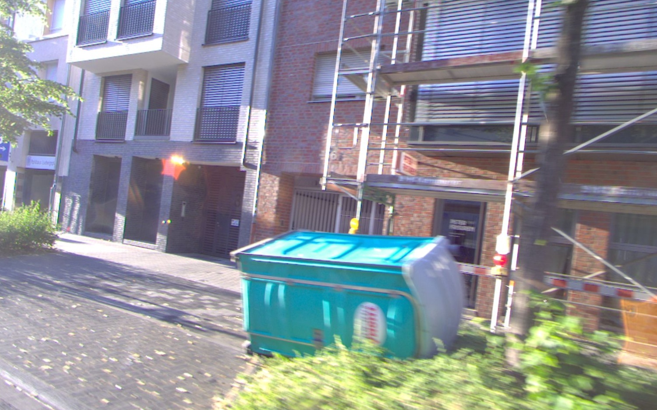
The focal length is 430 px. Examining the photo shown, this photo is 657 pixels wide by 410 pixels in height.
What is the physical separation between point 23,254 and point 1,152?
1130 centimetres

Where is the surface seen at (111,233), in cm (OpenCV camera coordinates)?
(-798, 103, 1619)

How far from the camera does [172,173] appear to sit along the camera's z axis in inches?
540

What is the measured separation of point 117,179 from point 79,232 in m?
2.30

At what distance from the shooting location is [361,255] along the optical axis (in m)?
4.42

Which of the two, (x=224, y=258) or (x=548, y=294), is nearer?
(x=548, y=294)

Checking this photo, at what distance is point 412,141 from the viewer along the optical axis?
8575 millimetres

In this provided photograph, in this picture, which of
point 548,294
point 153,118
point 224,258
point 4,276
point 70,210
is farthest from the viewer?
point 70,210

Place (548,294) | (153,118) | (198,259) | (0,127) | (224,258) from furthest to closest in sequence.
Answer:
1. (153,118)
2. (224,258)
3. (198,259)
4. (0,127)
5. (548,294)

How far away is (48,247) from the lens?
11024 mm

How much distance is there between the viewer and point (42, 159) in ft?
59.6

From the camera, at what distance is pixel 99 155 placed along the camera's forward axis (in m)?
15.9

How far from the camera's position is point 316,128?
435 inches

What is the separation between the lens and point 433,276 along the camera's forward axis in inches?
149

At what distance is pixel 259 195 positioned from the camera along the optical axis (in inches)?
464

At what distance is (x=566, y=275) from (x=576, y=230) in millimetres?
1184

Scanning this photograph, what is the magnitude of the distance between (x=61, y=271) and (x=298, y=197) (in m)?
5.90

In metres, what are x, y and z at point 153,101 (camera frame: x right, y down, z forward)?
(-6.12, -3.47, 15.59)

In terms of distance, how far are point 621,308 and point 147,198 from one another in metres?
14.0

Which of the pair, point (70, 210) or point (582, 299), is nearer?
point (582, 299)

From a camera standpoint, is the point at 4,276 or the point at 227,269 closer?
the point at 4,276

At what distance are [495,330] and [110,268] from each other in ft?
26.6

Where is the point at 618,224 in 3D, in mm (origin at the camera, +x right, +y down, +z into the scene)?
(6336, 411, 9194)
